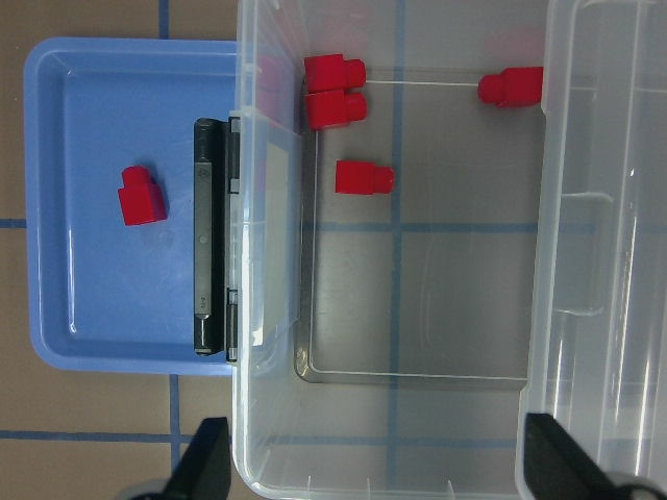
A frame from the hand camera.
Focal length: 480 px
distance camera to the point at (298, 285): 50.7 centimetres
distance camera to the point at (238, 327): 34.7 centimetres
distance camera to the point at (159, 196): 49.7 centimetres
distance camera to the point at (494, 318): 51.3 centimetres
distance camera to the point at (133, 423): 53.3 centimetres
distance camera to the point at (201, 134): 35.0 centimetres
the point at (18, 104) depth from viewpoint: 49.8 centimetres
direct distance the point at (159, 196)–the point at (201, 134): 17.2 centimetres
